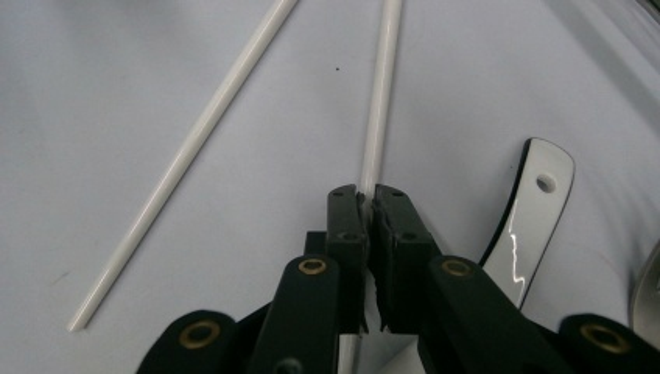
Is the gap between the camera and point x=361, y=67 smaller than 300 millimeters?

yes

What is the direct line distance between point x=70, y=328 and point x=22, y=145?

67 millimeters

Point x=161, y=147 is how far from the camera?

119 millimeters

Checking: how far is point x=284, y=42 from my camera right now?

129 millimeters

